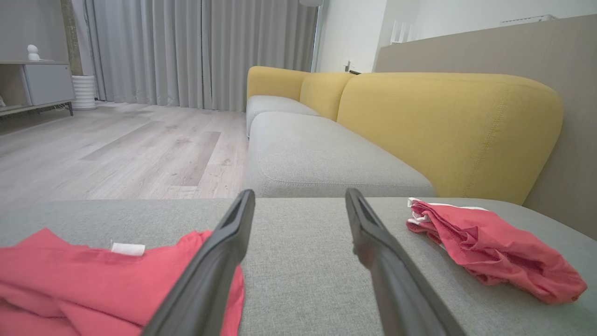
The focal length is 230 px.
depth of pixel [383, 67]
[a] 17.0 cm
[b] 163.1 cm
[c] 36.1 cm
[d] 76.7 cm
[b] 163.1 cm
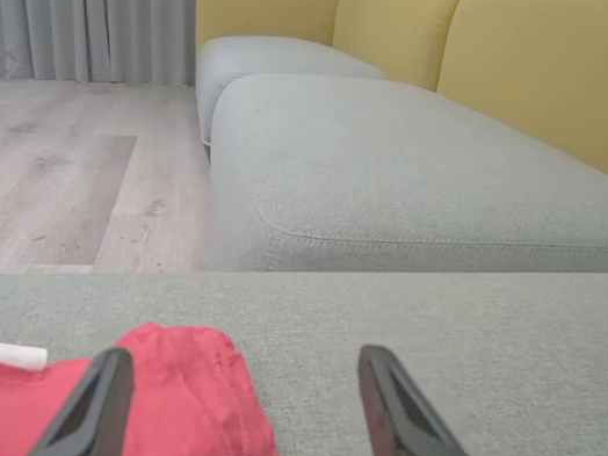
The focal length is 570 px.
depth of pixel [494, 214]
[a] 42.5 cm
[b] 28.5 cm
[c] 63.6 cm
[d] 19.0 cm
[c] 63.6 cm
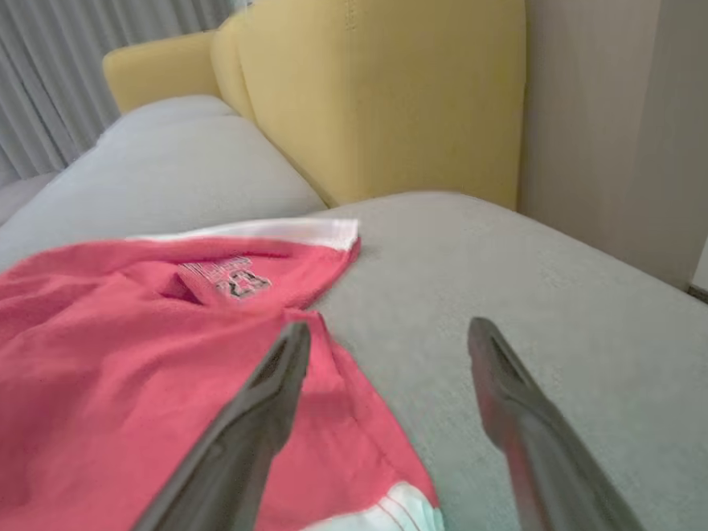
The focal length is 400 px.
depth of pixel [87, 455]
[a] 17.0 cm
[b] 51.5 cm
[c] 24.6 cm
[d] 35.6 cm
[a] 17.0 cm
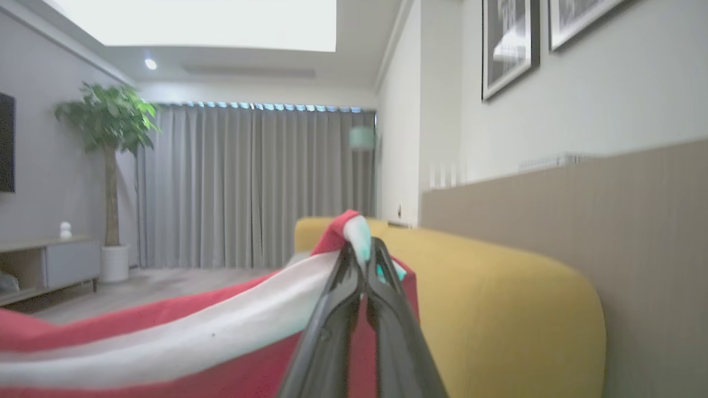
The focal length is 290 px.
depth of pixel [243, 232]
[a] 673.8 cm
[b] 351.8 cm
[b] 351.8 cm
